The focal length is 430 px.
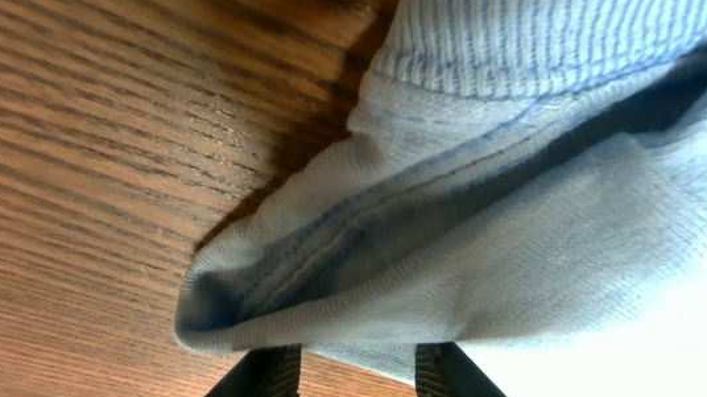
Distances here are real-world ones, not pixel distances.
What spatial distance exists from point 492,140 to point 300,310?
50 mm

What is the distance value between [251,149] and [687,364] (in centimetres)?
11.5

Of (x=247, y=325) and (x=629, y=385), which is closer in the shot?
(x=247, y=325)

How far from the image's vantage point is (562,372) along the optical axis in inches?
4.18

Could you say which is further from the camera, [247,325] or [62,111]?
[247,325]

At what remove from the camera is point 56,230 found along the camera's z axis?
0.262 feet

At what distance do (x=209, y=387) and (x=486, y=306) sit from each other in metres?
0.080

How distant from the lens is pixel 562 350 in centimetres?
9.2

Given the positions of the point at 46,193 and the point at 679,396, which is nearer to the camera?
the point at 46,193

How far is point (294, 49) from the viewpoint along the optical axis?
0.056 m

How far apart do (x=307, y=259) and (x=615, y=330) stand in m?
0.063

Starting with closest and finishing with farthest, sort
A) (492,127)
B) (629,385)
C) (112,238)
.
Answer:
(492,127) → (112,238) → (629,385)

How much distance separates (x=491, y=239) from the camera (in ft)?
0.238

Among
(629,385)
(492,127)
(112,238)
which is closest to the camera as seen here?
(492,127)

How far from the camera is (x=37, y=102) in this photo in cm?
6.3

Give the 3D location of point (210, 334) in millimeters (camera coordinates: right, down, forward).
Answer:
(-31, 29, 93)

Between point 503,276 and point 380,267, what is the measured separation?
0.074ft

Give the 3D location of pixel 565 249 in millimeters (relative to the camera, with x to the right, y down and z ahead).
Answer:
(37, 9, 74)

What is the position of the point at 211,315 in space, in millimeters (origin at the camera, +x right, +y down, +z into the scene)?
(-30, 25, 91)

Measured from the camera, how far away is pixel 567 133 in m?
0.061

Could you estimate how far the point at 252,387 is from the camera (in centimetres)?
6.5

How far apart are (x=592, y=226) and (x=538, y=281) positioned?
1.5 cm

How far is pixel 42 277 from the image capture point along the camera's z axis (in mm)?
89
